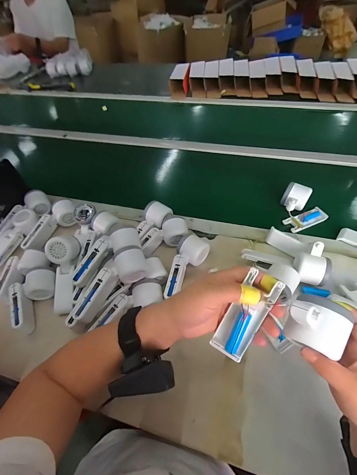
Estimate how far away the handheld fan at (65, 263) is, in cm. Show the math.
Endpoints: (62, 235), (62, 314)
Physical size ≈ 16.7 cm
Size in the image = 314 − 235 = 79 px
Focal length ≈ 240 px
Depth = focal length × physical size ÷ size in the image = 240 × 16.7 ÷ 79 = 50.7 cm
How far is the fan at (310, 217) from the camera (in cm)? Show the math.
Endpoints: (290, 183), (315, 225)
Physical size ≈ 12.0 cm
Size in the image = √((315 − 290)² + (225 − 183)²) = 49 px
Depth = focal length × physical size ÷ size in the image = 240 × 12.0 ÷ 49 = 58.8 cm
